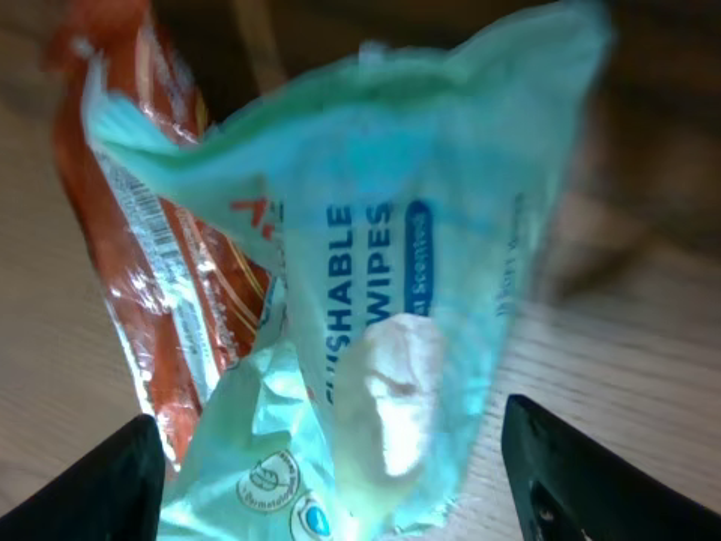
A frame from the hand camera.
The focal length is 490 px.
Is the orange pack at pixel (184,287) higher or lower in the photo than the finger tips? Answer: Higher.
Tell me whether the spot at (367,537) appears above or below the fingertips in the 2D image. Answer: Below.
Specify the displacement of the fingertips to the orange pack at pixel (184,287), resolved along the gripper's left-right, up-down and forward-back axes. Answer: Left 3.1 cm / up 2.0 cm / forward 2.8 cm.
